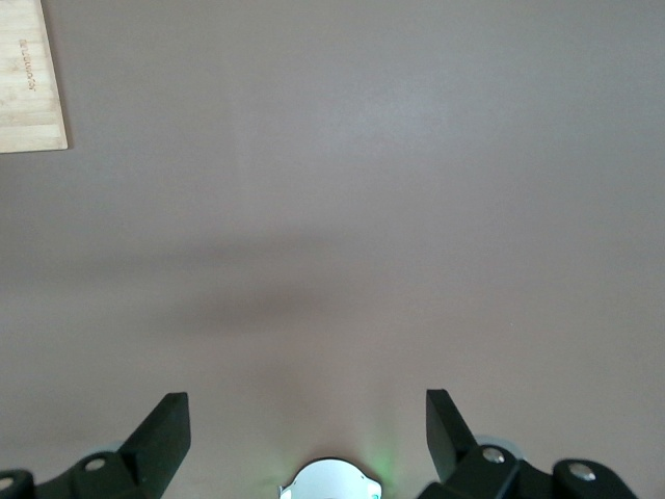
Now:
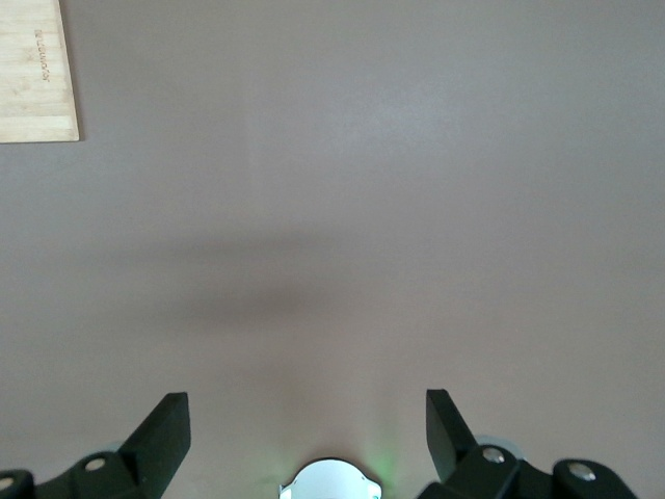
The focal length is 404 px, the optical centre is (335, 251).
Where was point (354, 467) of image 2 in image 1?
[354, 466]
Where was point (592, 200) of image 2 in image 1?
[583, 191]
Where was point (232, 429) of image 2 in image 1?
[230, 432]
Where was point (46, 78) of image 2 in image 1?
[32, 87]
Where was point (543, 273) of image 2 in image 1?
[536, 267]
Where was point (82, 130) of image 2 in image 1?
[70, 138]
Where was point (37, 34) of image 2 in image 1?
[22, 44]
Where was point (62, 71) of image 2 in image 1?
[48, 79]
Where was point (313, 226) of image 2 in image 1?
[303, 226]
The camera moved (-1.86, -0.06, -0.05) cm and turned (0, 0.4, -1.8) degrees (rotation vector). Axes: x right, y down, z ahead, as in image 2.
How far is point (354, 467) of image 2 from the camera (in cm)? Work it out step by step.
Match in image 1: (354, 466)
Lens distortion: small
Without the rotation = (354, 466) rotated by (0, -0.4, 1.8) degrees = (344, 466)
Parallax in x = 344 - 354 = -10 px
Pixels from centre = 344 - 335 = 9 px
Depth = (focal length × move right - pixels from centre × move ahead) / parallax = (404 × (-1.86) - 9 × (-0.05)) / (-10) = (-751.44 - (-0.45)) / (-10) = -750.99 / (-10) = 75.1 cm
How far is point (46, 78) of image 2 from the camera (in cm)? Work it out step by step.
Match in image 1: (32, 87)
Lens distortion: small
Without the rotation = (32, 87) rotated by (0, -0.4, 1.8) degrees = (33, 77)
Parallax in x = 33 - 46 = -13 px
Pixels from centre = 33 - 335 = -302 px
Depth = (focal length × move right - pixels from centre × move ahead) / parallax = (404 × (-1.86) - (-302) × (-0.05)) / (-13) = (-751.44 - 15.1) / (-13) = -766.54 / (-13) = 59.0 cm
